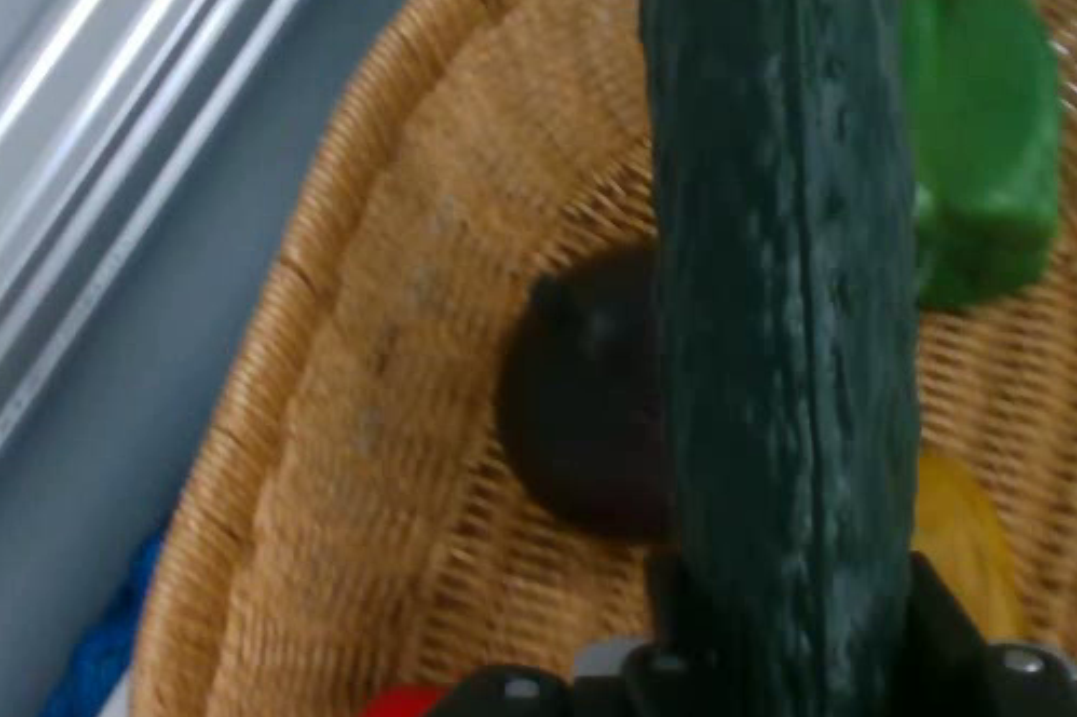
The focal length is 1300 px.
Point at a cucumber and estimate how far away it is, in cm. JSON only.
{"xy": [786, 301], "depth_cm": 13.9}
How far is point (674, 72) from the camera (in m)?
0.14
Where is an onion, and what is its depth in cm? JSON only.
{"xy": [585, 420], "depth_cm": 31.7}
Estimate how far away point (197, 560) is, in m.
0.32
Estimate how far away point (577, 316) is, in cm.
32.0
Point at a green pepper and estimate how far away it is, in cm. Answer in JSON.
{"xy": [991, 128], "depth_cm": 32.7}
